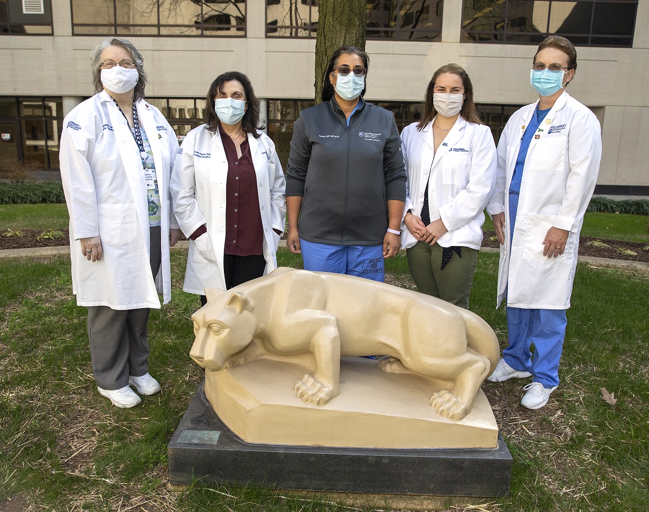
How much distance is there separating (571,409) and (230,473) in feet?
8.31

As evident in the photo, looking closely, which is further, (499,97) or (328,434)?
(499,97)

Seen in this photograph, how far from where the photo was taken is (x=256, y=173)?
3.62 metres

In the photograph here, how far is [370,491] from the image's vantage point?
2799 mm

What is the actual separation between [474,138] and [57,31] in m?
18.0

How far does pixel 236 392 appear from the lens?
112 inches

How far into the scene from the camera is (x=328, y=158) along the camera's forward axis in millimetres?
3377

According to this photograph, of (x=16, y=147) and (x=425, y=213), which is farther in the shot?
(x=16, y=147)

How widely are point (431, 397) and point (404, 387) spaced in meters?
0.17

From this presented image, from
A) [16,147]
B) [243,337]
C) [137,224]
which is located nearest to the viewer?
[243,337]

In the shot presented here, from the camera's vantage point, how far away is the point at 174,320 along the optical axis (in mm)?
5113

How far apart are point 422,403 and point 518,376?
167 cm

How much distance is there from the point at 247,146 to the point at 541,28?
55.4 ft

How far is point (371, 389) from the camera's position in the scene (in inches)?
116

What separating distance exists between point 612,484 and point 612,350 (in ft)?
6.84

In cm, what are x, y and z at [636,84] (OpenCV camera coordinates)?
(1051, -577, 1723)

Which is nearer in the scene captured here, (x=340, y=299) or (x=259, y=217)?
(x=340, y=299)

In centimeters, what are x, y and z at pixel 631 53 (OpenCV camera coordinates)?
(1021, -674, 1703)

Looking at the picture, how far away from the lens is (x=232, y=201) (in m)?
3.59

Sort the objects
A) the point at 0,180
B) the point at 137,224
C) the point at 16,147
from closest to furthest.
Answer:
the point at 137,224 < the point at 0,180 < the point at 16,147

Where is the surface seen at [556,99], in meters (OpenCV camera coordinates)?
(1.62, -1.10, 3.58)

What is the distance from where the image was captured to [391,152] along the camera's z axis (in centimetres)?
348

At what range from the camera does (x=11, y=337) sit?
15.4 ft
